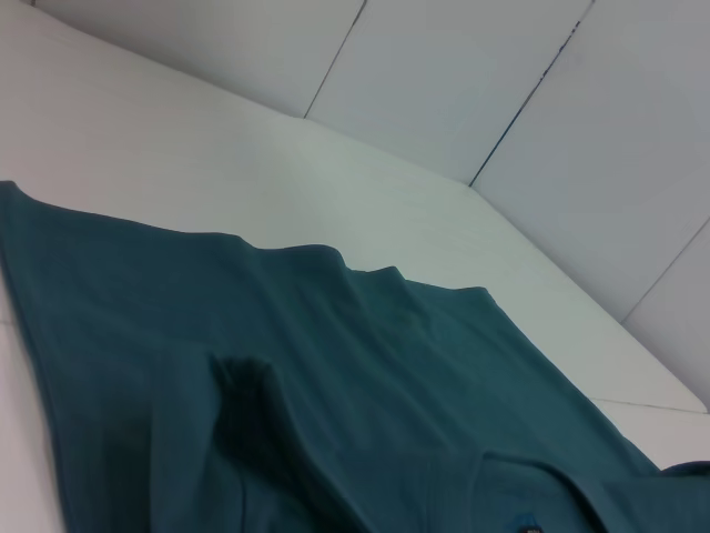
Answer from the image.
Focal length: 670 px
Prompt: Has the spot at 401,43 got more than 400 millimeters of space between it and the camera? Write 1 for yes and 0 for no.
Response: 1

Prompt: Which is closer: the spot at 342,402, the spot at 411,303? Reply in plain English.
Response: That would be the spot at 342,402.

Prompt: Which sits closer to the camera, the spot at 108,212 or the spot at 179,446, in this frame? Reply in plain English.
Response: Should be the spot at 179,446.

